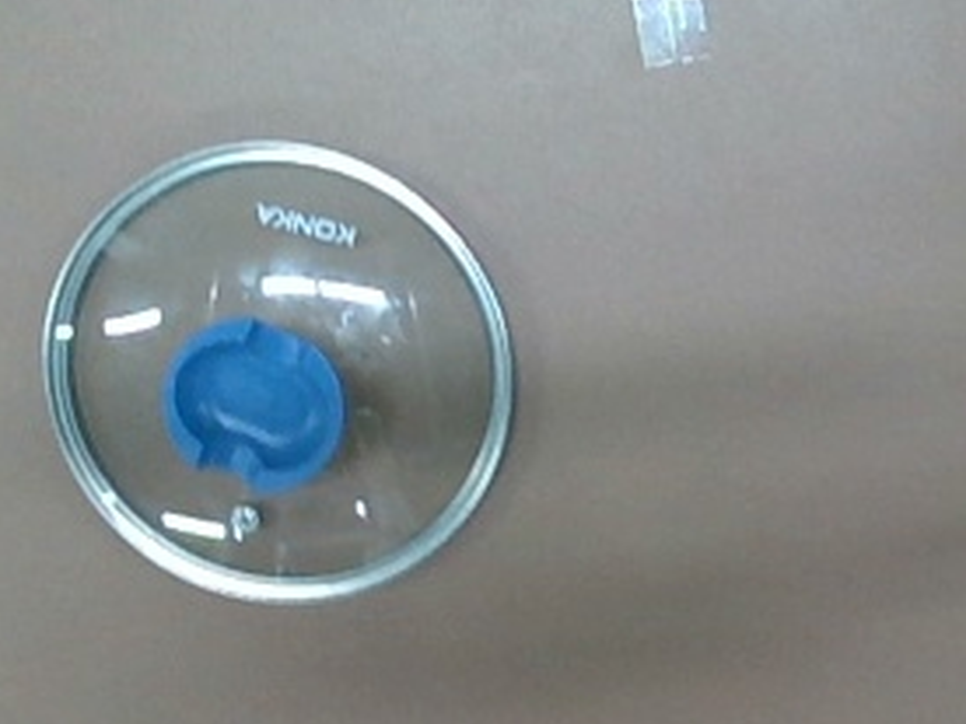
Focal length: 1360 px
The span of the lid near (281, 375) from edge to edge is 17 centimetres.
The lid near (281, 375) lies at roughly 45 centimetres from the camera.
